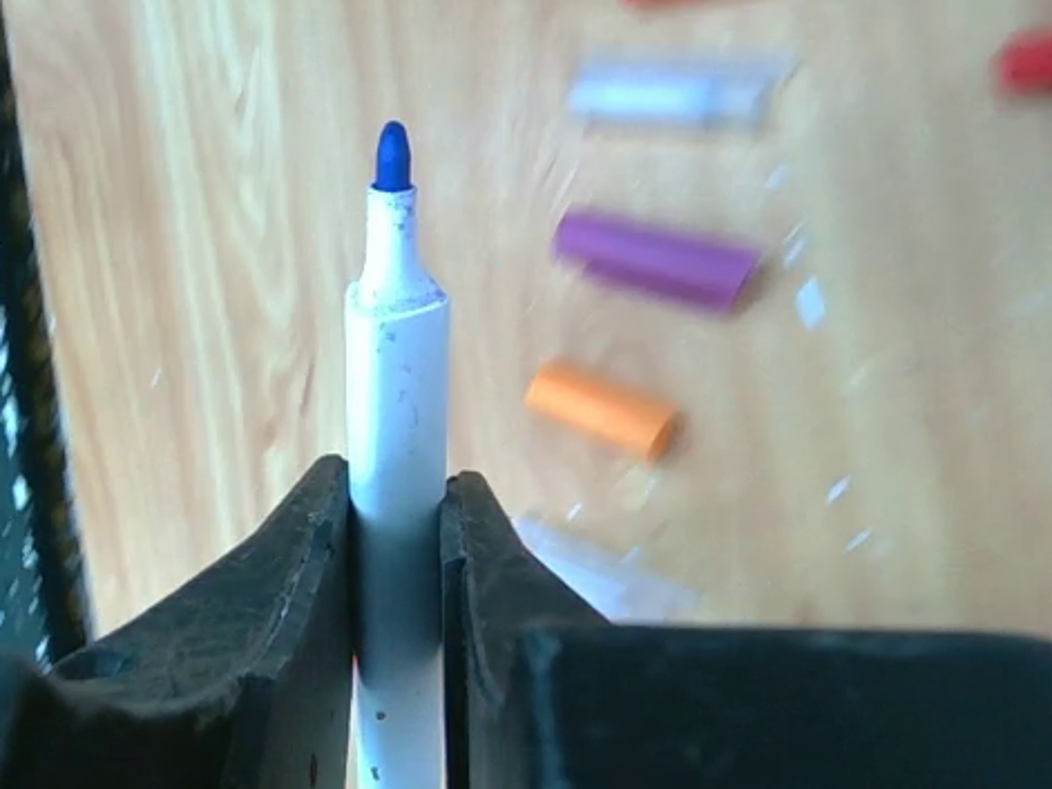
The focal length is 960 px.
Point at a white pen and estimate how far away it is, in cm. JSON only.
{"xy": [391, 298], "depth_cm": 10.8}
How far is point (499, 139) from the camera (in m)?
0.222
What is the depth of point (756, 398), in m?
0.200
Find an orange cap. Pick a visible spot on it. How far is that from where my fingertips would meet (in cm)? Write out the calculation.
Where the fingertips would meet: at (400, 486), depth: about 14.9 cm
Orange cap: at (628, 419), depth: about 20.3 cm
Forward = object depth - fingertip depth = 20.3 - 14.9 = 5.4 cm
Right of the fingertips: about 4.6 cm
Down from the fingertips: about -0.8 cm
Distance = sqrt(forward^2 + right^2 + down^2) = sqrt(5.4^2 + 4.6^2 + (-0.8)^2) = 7.1 cm
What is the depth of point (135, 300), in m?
0.272
